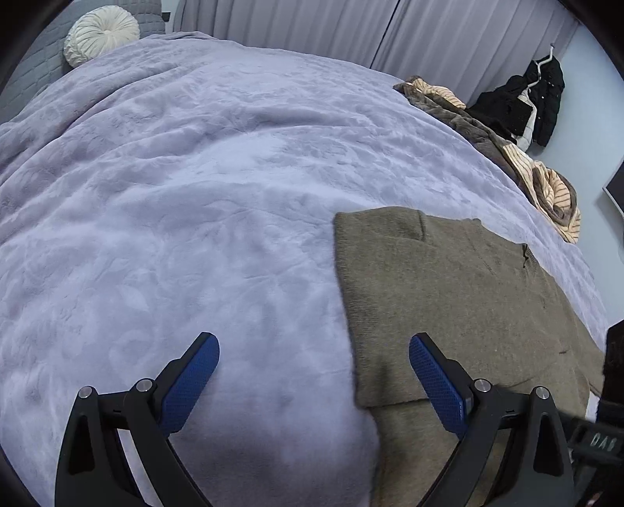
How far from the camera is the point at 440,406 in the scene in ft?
0.24

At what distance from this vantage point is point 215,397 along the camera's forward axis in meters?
0.12

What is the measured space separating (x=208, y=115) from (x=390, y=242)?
0.30 m

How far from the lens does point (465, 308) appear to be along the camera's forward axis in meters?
0.19

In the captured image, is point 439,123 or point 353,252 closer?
point 353,252

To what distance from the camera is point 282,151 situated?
25.9 cm

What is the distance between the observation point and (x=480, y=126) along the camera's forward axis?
1.632ft

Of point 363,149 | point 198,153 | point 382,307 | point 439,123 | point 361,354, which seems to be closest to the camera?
point 361,354

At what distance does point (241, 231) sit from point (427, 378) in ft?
0.53

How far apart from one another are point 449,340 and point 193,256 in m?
0.21

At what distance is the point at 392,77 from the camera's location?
0.89 meters

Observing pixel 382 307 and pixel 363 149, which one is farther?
pixel 363 149

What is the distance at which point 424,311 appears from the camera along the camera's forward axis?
175 mm

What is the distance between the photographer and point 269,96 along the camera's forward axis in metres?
0.38

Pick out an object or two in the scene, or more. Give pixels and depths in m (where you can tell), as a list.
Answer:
- olive-brown knitted garment [448,296]: 0.191 m
- lilac bedspread [187,202]: 0.183 m
- round white cushion [101,34]

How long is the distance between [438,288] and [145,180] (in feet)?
0.98

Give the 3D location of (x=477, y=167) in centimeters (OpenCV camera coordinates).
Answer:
(37.2, -22.4, 42.2)

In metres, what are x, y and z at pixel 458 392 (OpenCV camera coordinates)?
(0.050, 0.044, 0.064)
